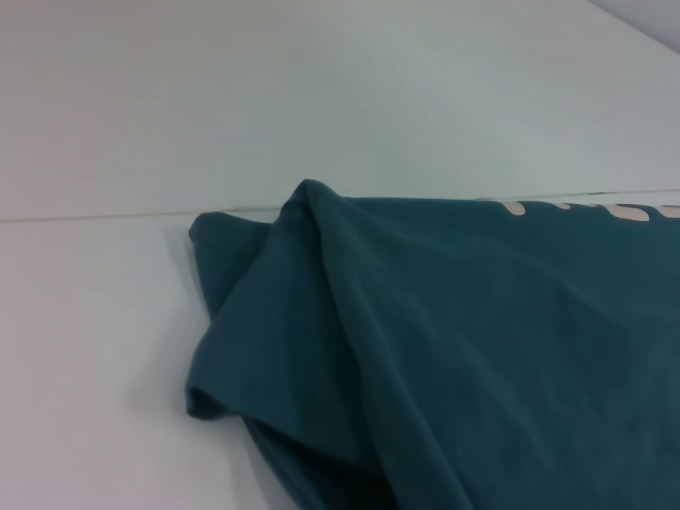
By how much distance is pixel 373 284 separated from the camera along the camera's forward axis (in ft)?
1.013

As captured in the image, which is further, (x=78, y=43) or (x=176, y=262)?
(x=78, y=43)

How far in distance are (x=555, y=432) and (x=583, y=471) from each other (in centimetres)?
1.9

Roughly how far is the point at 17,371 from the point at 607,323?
27.9cm

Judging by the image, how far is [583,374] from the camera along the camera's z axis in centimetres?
31.5

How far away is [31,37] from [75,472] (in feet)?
1.148

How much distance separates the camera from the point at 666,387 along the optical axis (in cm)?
32.3

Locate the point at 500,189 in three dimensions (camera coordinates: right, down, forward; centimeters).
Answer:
(11.5, -4.8, 44.5)

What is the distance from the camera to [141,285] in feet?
0.947

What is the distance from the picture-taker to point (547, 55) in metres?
0.739

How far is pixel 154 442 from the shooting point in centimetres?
23.0

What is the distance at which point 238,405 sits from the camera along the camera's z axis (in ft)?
0.806

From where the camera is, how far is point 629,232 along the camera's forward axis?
0.425 meters

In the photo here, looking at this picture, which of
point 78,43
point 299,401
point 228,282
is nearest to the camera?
point 299,401

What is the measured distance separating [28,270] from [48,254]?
0.042 feet

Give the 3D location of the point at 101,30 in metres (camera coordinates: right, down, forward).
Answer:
(-0.174, -0.172, 0.491)

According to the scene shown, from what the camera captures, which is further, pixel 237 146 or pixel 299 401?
pixel 237 146

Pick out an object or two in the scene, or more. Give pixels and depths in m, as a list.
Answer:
- shirt (478, 362): 0.296 m
